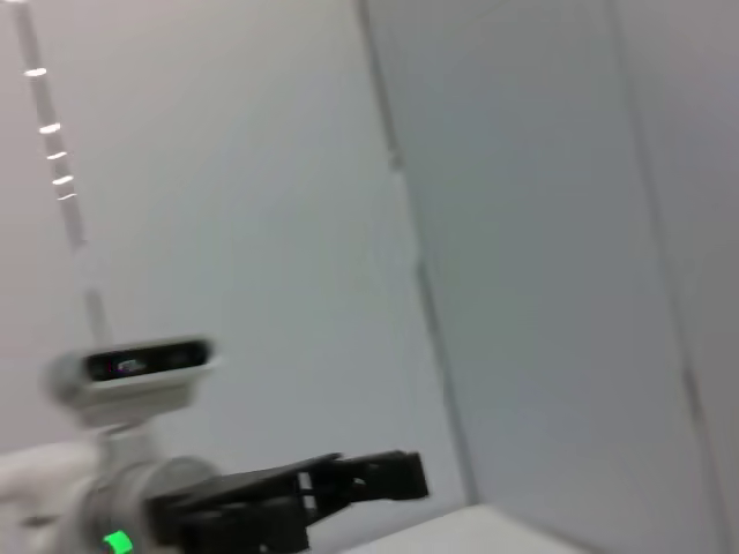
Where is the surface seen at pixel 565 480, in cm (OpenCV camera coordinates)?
(20.4, 22.0, 76.6)

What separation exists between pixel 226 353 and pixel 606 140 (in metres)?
0.497

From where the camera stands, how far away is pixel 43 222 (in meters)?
0.768

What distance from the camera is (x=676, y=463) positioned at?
61.1 cm

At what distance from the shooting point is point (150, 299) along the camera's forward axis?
2.670 feet

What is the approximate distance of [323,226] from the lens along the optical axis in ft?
2.909

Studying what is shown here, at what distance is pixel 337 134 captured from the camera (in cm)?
89.3

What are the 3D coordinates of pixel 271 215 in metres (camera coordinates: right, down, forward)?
(-0.130, -0.078, 0.863)

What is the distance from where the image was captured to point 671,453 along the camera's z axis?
61.4cm

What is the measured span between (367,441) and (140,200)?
16.21 inches

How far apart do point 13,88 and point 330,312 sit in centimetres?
43.5

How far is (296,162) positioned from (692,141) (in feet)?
1.600

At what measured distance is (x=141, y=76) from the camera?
0.809m

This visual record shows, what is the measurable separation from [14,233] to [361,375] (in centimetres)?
43.5

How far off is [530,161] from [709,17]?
22.7cm

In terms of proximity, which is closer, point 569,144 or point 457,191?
point 569,144

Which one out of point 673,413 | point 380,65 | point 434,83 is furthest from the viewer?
point 380,65

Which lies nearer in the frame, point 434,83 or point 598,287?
point 598,287

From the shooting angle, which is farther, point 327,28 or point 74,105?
point 327,28

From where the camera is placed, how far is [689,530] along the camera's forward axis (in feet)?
2.022

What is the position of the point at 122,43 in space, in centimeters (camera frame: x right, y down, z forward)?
(-28.9, -26.7, 80.1)

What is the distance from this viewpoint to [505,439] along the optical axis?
2.823 feet

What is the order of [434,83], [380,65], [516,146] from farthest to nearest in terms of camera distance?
[380,65] → [434,83] → [516,146]
